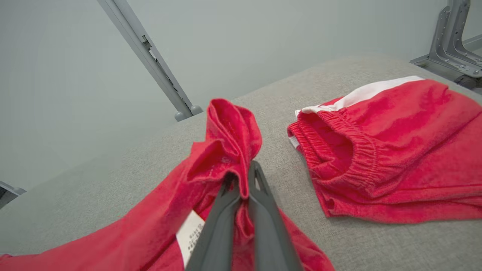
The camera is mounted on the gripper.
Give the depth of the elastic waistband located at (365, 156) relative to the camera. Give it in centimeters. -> Approx. 12.7 centimeters
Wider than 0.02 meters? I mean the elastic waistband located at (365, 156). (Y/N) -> Y
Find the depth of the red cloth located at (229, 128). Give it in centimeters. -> Approx. 11.5 centimeters
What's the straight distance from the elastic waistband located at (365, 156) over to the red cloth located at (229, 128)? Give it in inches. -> Approx. 3.8 inches
